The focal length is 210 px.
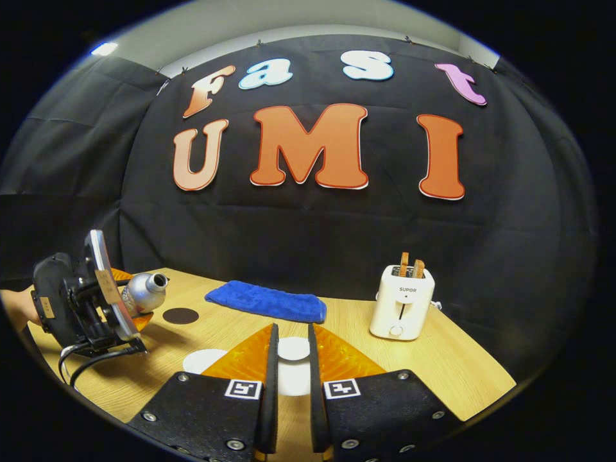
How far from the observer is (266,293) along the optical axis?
23.62 inches

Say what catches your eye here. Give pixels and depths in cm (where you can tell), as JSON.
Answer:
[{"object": "dark round coaster", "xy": [181, 315], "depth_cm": 41.0}, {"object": "blue folded cloth", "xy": [265, 301], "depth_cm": 54.1}, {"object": "bottle", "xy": [144, 292], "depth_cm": 20.7}, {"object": "white teacup lid", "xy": [293, 350]}, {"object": "wooden table", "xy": [455, 366]}, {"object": "white toaster", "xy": [401, 301], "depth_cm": 34.8}]

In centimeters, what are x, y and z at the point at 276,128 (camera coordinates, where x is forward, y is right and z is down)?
(61.0, -10.1, -39.6)

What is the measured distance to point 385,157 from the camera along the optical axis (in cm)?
51.4

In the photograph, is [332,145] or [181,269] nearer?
[332,145]

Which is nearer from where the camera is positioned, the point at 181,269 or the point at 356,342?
the point at 356,342

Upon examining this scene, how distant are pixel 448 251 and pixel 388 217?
0.723 feet

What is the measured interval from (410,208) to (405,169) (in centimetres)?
12.2

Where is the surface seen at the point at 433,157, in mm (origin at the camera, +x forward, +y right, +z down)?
(459, 354, -232)

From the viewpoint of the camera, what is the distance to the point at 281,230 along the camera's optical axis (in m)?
0.633

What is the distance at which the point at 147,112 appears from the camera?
0.804 metres

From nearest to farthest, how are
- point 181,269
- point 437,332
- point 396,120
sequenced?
1. point 437,332
2. point 396,120
3. point 181,269

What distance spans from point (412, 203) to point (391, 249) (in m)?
0.163

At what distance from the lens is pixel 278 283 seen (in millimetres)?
658

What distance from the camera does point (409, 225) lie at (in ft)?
1.719

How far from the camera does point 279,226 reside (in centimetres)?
63.3

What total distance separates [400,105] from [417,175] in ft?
0.887

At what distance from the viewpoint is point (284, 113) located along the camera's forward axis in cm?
59.9
